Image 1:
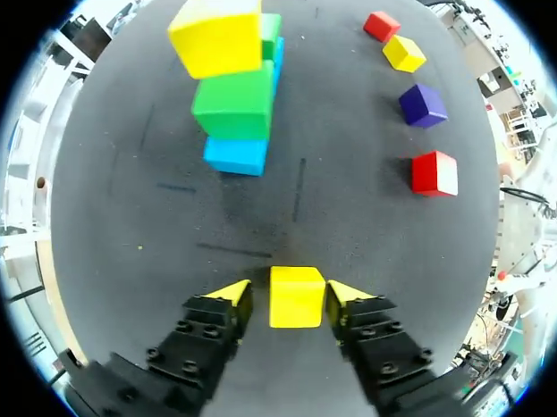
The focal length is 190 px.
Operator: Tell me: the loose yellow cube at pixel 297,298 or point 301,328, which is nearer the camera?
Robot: the loose yellow cube at pixel 297,298
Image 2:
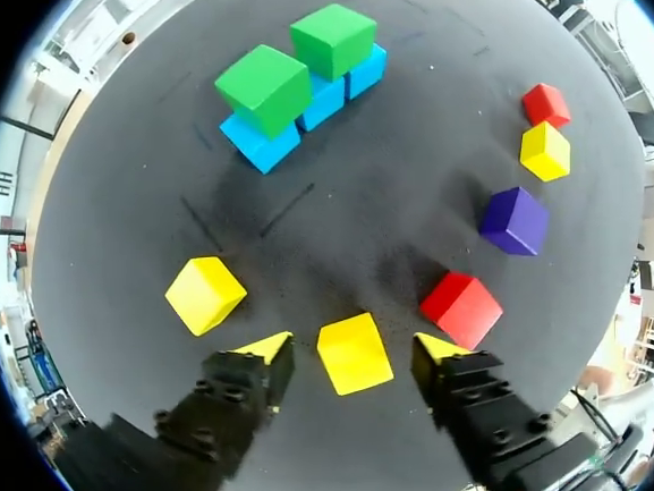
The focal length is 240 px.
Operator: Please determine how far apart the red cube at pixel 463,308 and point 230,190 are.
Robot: 0.147 m
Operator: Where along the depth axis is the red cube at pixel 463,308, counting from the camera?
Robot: 0.099 m
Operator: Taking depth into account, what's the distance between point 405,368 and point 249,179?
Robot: 0.151 m
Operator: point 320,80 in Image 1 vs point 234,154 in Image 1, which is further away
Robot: point 320,80 in Image 1
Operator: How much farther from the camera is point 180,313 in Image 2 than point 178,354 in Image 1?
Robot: 0.063 m
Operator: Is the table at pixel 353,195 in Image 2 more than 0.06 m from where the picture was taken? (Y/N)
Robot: Y
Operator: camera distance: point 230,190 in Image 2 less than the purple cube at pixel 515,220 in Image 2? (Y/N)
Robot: N
